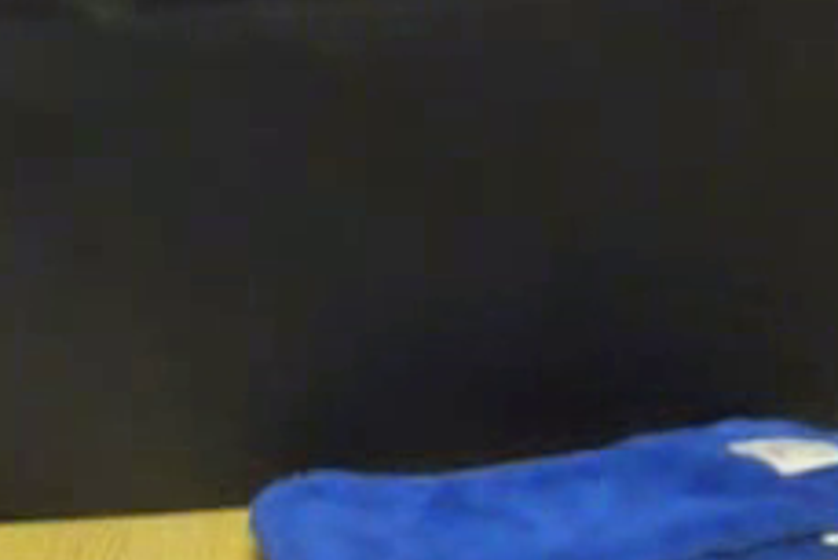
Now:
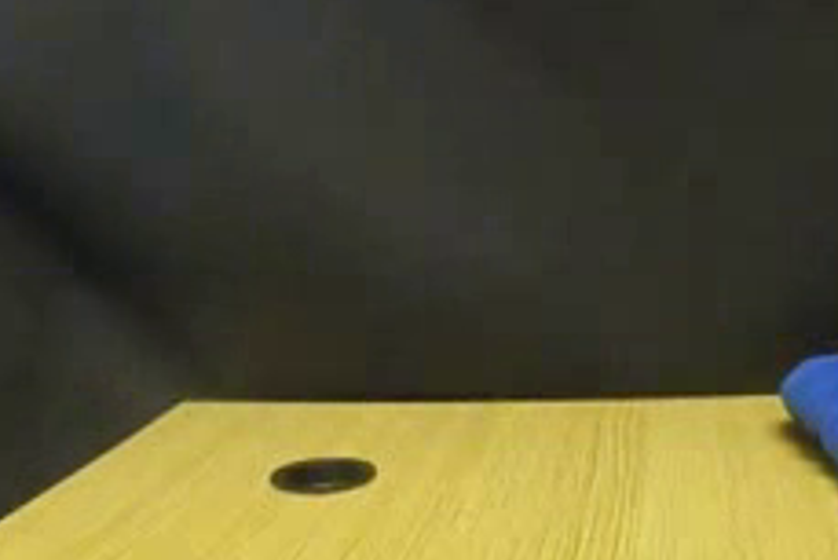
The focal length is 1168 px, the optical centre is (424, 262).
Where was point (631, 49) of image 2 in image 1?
[71, 165]
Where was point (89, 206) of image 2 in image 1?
out of view
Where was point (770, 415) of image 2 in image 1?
[241, 541]
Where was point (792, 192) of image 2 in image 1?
[244, 306]
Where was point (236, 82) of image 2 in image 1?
out of view
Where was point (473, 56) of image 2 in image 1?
out of view
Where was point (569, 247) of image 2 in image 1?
[26, 369]
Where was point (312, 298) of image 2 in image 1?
out of view
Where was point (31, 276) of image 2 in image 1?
out of view
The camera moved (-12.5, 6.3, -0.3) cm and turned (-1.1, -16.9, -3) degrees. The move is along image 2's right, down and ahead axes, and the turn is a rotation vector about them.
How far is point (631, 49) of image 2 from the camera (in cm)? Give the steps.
In image 1: (71, 165)
Lens distortion: too large to triangulate
Depth ≈ 67.8 cm
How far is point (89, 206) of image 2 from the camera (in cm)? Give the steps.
In image 1: out of view, so can't triangulate
Depth ≈ 78.8 cm
